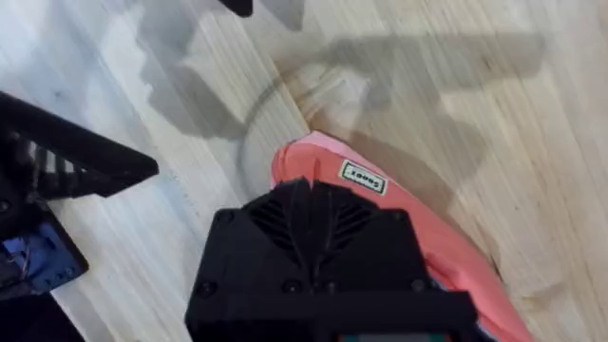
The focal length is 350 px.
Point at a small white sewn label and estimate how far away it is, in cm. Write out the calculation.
Pixel: (353, 172)
Edges: (341, 167), (386, 186)
Size in pixels = √((386 - 341)² + (186 - 167)²) = 49 px
Actual size ≈ 3.6 cm
Distance from the camera = focal length × actual size / size in pixels = 350 × 3.6 / 49 = 25.7 cm
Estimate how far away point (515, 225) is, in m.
0.293
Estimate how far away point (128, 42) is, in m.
0.306
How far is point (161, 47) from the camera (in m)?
0.302
